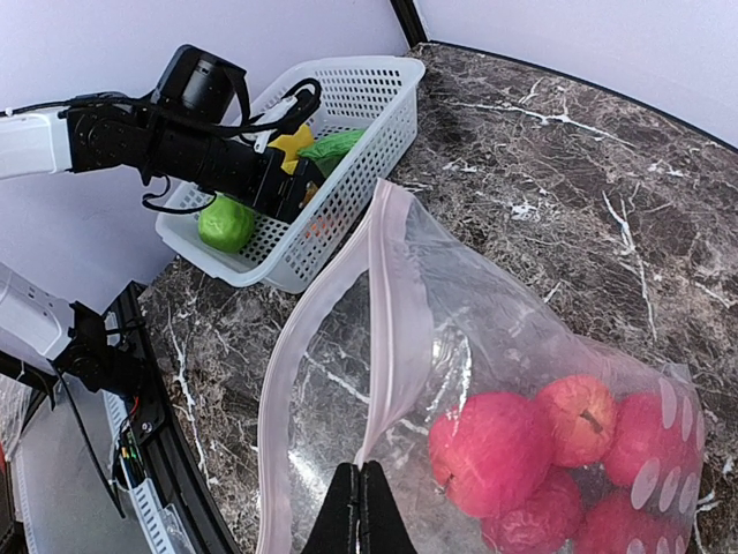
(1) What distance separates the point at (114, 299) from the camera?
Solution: 63.4 centimetres
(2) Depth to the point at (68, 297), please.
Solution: 57.6 centimetres
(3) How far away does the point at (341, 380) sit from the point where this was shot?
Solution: 38.1 centimetres
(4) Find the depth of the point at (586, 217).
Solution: 35.7 centimetres
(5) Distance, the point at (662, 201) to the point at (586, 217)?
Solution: 9.3 centimetres
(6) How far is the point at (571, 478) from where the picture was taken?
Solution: 19.8 centimetres
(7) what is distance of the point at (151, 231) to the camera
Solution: 62.0 centimetres
